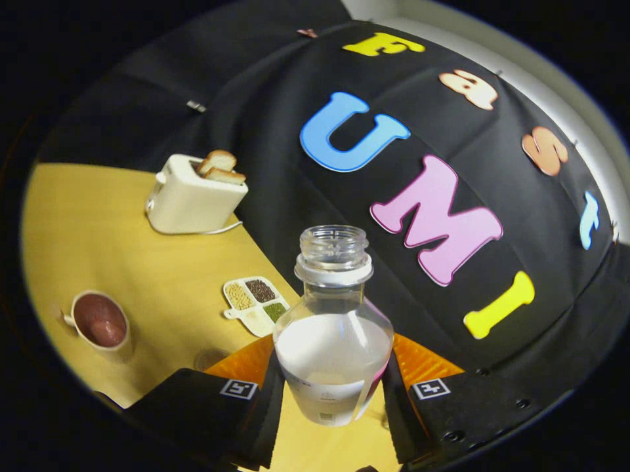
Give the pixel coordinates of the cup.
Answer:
[100, 320]

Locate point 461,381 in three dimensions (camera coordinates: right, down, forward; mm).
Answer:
(58, 69, 52)

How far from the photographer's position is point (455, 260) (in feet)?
1.70

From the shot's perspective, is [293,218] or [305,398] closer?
[305,398]

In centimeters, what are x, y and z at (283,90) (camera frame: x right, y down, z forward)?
(-14.9, -67.3, 67.0)

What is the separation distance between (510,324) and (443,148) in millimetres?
723

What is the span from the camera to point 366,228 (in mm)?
599

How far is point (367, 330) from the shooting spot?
0.288ft

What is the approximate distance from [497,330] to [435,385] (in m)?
0.76

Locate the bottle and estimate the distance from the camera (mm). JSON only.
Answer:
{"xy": [333, 328], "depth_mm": 87}

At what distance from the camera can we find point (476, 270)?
19.46 inches

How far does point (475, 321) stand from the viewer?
49.1 cm

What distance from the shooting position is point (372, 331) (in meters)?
0.09

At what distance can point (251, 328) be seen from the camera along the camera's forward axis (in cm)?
35.8

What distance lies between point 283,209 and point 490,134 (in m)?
0.76

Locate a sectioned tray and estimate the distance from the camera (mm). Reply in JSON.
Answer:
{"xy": [254, 303], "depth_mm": 420}

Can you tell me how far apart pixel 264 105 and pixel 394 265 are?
83.1 cm

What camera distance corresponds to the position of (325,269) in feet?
0.28

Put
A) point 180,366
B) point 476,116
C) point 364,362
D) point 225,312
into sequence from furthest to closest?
point 476,116, point 225,312, point 180,366, point 364,362

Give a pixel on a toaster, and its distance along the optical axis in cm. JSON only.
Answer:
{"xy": [195, 196], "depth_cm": 38.0}

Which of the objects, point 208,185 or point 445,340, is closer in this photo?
point 208,185
